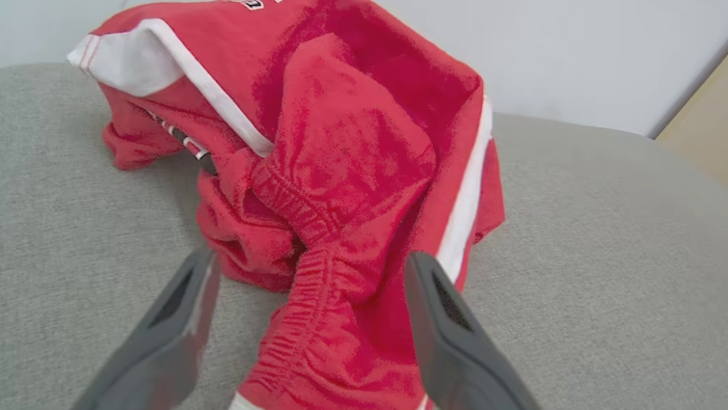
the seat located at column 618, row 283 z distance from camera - 0.340 metres
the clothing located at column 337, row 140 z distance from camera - 0.197 metres
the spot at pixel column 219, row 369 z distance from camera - 0.186 metres
